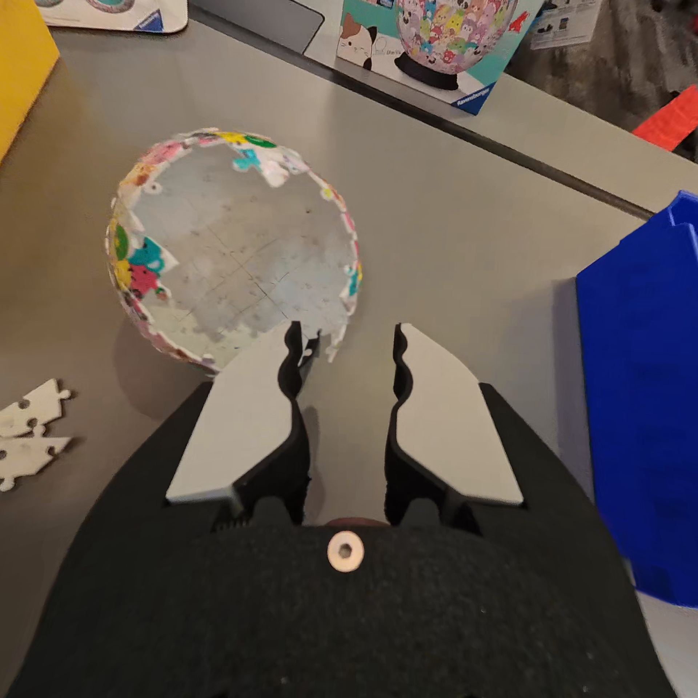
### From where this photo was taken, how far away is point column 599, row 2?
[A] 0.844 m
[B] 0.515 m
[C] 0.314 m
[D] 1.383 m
D

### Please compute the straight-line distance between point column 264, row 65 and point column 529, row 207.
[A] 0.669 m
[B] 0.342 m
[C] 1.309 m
B

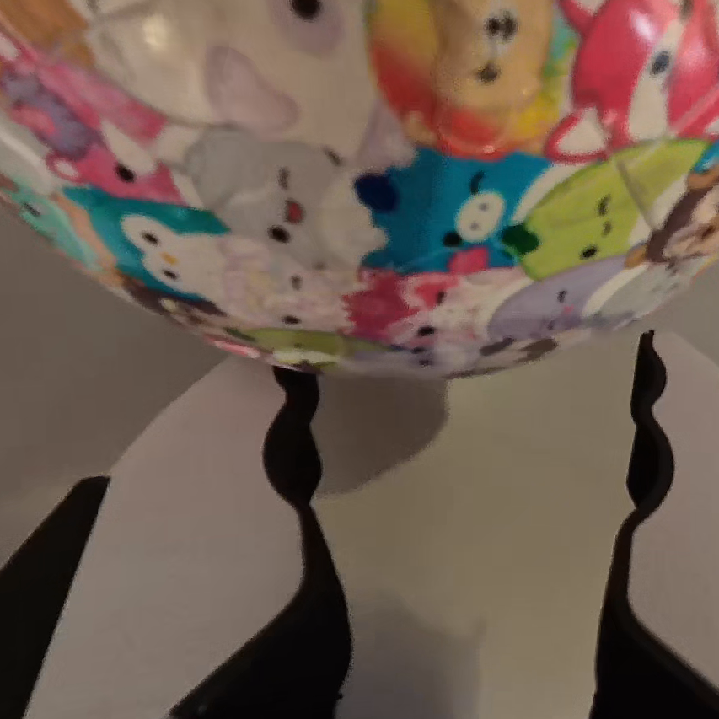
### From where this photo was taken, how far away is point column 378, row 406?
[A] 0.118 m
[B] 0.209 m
B

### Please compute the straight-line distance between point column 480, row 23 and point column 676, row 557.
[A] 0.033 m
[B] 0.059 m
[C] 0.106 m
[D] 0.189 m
B

